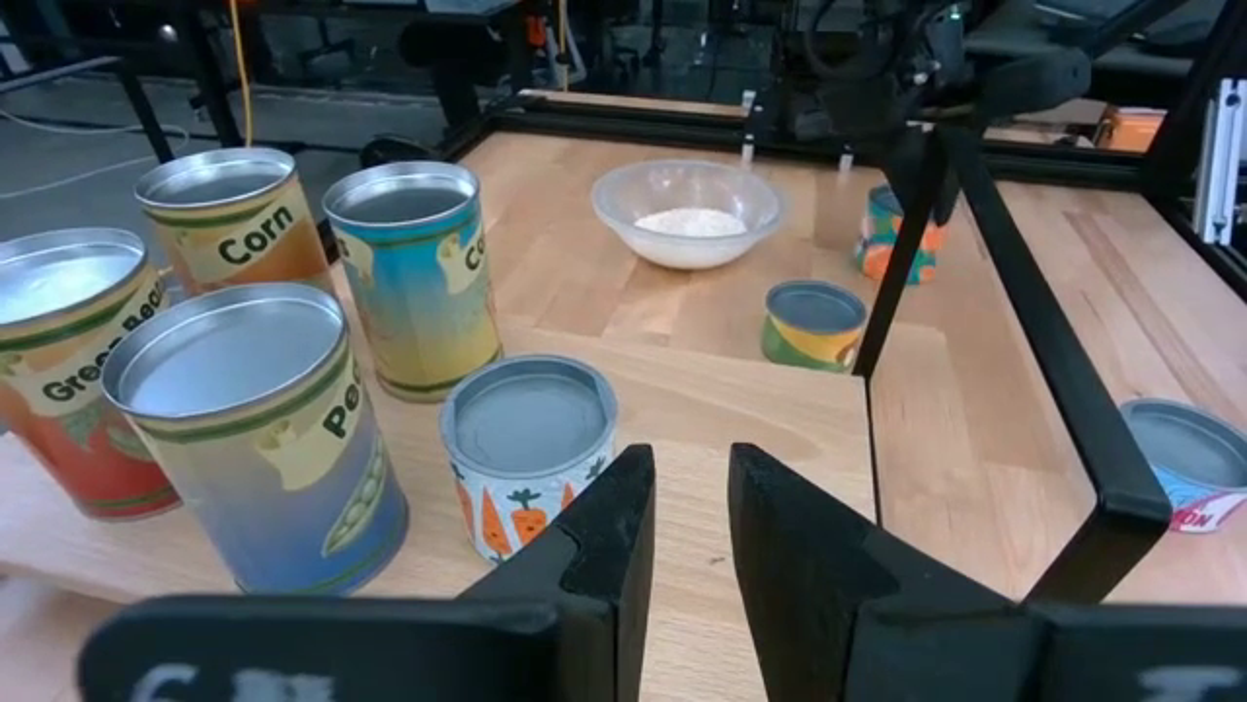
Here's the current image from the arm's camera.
> What does the silver-topped can seen at 230,377 measure lengthwise? Tell me briefly.
Looks like 4.5 in.
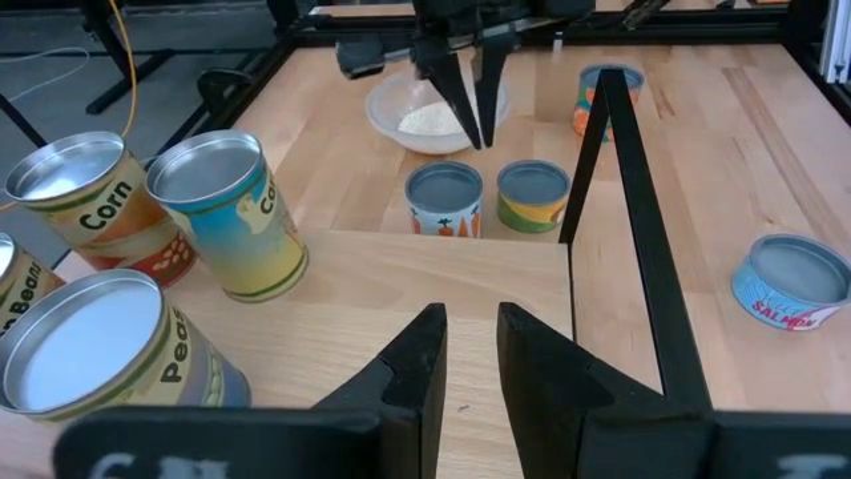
> What does the blue-and-yellow can seen at 210,180 measure lengthwise? Tell me briefly.
Looks like 4.5 in.
